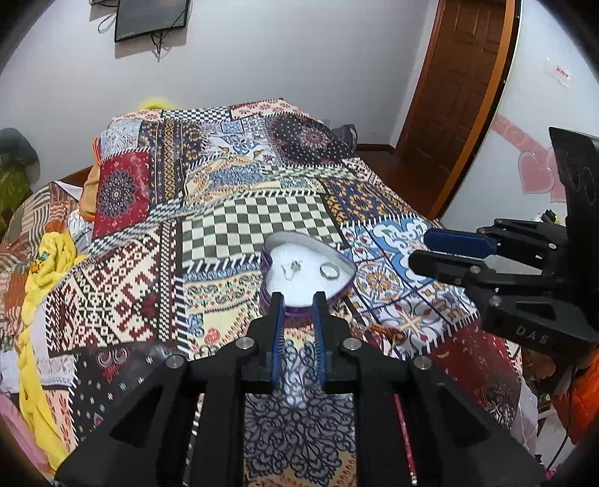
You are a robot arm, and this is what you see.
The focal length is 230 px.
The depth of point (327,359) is 8 cm.
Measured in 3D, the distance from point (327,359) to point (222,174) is 42 cm.
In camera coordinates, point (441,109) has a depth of 140 cm.
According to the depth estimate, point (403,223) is 35 cm from the camera.
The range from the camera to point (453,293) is 24 cm.
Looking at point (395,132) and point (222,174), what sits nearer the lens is point (222,174).
